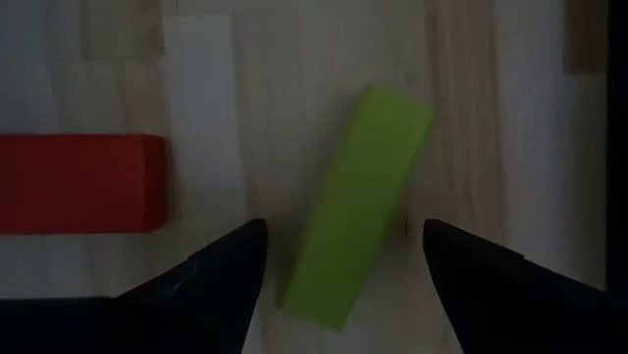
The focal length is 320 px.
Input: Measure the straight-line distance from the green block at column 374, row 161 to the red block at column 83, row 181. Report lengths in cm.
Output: It comes to 8.7 cm.
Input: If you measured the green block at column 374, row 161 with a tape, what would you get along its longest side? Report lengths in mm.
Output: I make the green block at column 374, row 161 about 73 mm.
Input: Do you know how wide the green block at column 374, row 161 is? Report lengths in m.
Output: Something like 0.023 m.
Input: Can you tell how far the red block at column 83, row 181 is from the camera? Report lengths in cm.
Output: That's 9.4 cm.
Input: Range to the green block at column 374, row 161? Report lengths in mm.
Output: Around 95 mm.
